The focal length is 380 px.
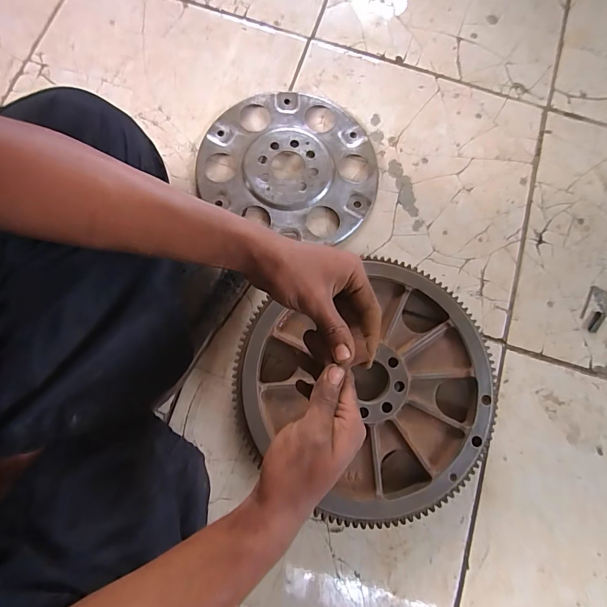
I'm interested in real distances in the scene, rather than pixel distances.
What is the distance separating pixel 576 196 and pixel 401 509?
0.522 meters

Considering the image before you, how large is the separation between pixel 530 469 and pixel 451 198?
38.8 centimetres

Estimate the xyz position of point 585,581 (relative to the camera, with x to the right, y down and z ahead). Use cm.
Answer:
(33.9, 33.4, 45.3)

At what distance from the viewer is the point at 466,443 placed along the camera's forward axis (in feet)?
1.447

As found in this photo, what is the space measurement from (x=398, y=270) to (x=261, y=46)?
45.5 cm

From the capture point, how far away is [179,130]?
0.582 meters

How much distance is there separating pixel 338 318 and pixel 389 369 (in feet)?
0.591

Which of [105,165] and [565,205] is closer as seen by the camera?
[105,165]

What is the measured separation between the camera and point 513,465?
0.482 m

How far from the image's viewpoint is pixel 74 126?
1.109ft

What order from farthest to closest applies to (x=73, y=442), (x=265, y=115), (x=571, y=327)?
(x=265, y=115)
(x=571, y=327)
(x=73, y=442)

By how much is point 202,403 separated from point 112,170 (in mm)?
302

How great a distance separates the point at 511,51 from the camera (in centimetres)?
62.7

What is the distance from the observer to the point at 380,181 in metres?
0.572

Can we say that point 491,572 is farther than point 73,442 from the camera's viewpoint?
Yes

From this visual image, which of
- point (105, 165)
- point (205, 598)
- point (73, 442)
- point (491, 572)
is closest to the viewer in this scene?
point (205, 598)

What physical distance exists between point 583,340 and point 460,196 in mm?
267

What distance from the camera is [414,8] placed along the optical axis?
65.1 cm

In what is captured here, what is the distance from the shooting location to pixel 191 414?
484mm

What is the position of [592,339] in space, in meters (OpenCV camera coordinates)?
(0.402, 0.050, 0.523)

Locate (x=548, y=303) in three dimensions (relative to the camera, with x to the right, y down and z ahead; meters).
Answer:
(0.350, 0.000, 0.536)

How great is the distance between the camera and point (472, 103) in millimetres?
610
